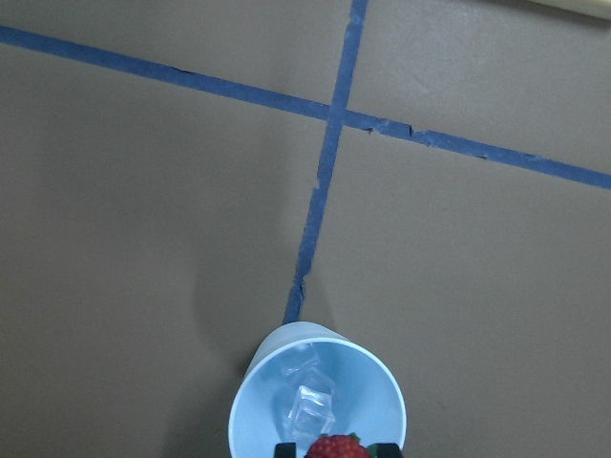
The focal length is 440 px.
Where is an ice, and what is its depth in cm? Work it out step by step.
Pixel: (310, 415)
Endpoints: (290, 411), (332, 426)
Span in the image = √((332 − 290)² + (426 − 411)²) = 45 px
Real span ≈ 2.6 cm
Distance = focal length × real span / span in the image = 440 × 2.6 / 45 = 25.4 cm
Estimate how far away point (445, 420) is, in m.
0.282
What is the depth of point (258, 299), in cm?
26.9
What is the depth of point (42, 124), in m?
0.256
